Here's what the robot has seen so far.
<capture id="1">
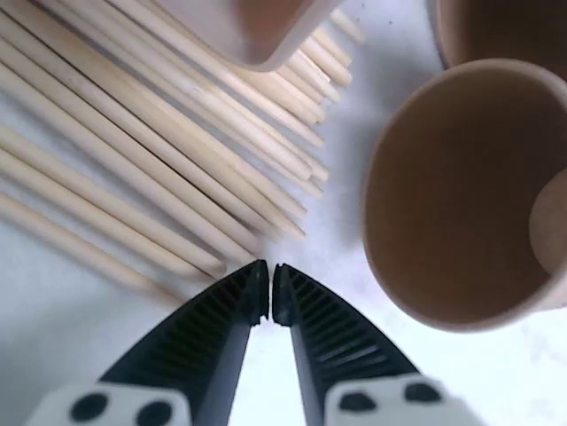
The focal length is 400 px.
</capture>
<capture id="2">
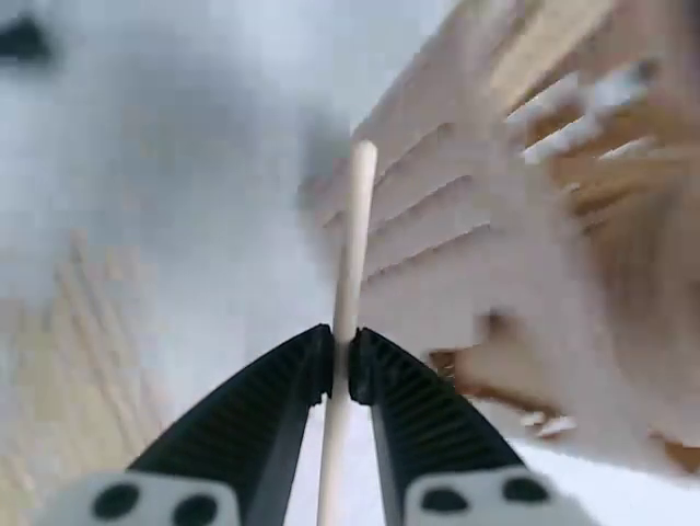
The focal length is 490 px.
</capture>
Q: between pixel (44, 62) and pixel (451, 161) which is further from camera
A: Pixel (44, 62) is further away.
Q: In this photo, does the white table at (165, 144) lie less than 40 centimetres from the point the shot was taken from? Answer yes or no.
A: yes
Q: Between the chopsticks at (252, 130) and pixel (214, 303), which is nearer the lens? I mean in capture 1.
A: Should be pixel (214, 303).
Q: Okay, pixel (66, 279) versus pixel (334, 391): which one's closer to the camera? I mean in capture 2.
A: Pixel (334, 391) sits closer.
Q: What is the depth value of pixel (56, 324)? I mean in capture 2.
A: About 21.8 centimetres.
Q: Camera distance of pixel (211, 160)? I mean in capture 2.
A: About 24.9 centimetres.
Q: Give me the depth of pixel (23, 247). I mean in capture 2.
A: About 21.6 centimetres.
